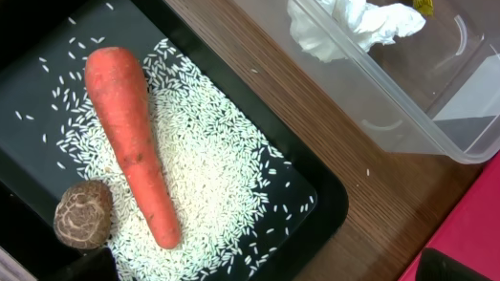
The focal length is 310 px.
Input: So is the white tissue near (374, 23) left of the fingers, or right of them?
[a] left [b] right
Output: [b] right
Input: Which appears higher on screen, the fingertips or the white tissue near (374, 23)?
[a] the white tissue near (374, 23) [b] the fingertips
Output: [a] the white tissue near (374, 23)
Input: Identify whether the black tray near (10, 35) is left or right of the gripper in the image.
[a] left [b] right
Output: [a] left
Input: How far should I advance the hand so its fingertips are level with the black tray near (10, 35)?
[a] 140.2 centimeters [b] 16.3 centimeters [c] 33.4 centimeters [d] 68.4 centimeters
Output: [b] 16.3 centimeters
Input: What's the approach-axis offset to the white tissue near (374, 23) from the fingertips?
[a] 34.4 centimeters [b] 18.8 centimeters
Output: [b] 18.8 centimeters
